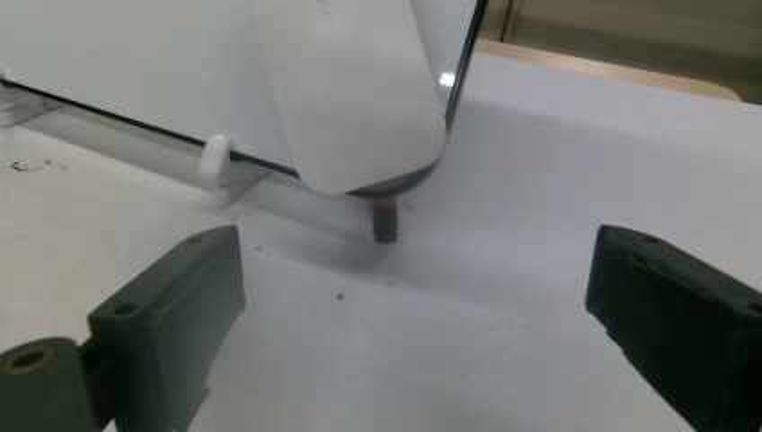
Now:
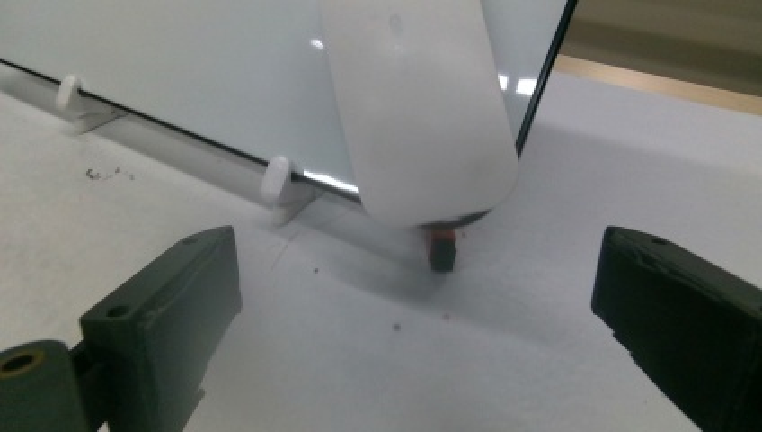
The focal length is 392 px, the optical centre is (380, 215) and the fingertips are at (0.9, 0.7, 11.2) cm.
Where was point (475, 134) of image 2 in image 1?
[402, 98]
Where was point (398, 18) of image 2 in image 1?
[327, 6]
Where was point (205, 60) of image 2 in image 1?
[136, 43]
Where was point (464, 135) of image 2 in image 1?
[392, 101]
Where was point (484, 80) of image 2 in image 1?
[411, 53]
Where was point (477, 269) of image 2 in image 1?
[421, 238]
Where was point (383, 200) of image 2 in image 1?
[318, 167]
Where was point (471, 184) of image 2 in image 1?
[402, 146]
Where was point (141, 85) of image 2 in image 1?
[70, 72]
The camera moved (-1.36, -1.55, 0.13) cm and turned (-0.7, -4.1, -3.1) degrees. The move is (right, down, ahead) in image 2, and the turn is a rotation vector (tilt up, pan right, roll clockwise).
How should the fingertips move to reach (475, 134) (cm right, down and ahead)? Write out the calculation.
In image 1: (402, 98)
Lens distortion: small
Corrected for the turn = (402, 98) rotated by (0.7, 4.1, 3.1) degrees = (437, 94)
Parallax in y = 94 - 134 = -40 px
Pixels from centre = 94 - 215 = -121 px
Depth = (focal length × move down - pixels from centre × move ahead) / parallax = (392 × (-1.55) - (-121) × 0.13) / (-40) = (-607.6 - (-15.73)) / (-40) = -591.87 / (-40) = 14.8 cm
Right of the camera = (x - centre x) × depth / focal length = (475 - 380) × 14.8 / 392 = 3.6 cm
Down from the camera = (y - centre y) × depth / focal length = (134 - 215) × 14.8 / 392 = -3.1 cm
Offset = (right, down, depth) - fingertips = (3.6, -3.1, 14.8) - (0.9, 0.7, 11.2) = (2.7, -3.8, 3.6) cm
Would the fingertips close on that exact spot? no
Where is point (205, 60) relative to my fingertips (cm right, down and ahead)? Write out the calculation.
In image 1: (136, 43)
Lens distortion: small
Corrected for the turn = (136, 43) rotated by (0.7, 4.1, 3.1) degrees = (181, 32)
Parallax in y = 32 - 60 = -28 px
Pixels from centre = 32 - 215 = -183 px
Depth = (focal length × move down - pixels from centre × move ahead) / parallax = (392 × (-1.55) - (-183) × 0.13) / (-28) = (-607.6 - (-23.79)) / (-28) = -583.81 / (-28) = 20.9 cm
Right of the camera = (x - centre x) × depth / focal length = (205 - 380) × 20.9 / 392 = -9.3 cm
Down from the camera = (y - centre y) × depth / focal length = (60 - 215) × 20.9 / 392 = -8.3 cm
Offset = (right, down, depth) - fingertips = (-9.3, -8.3, 20.9) - (0.9, 0.7, 11.2) = (-10.2, -9.0, 9.7) cm
Would the fingertips close on that exact spot? no
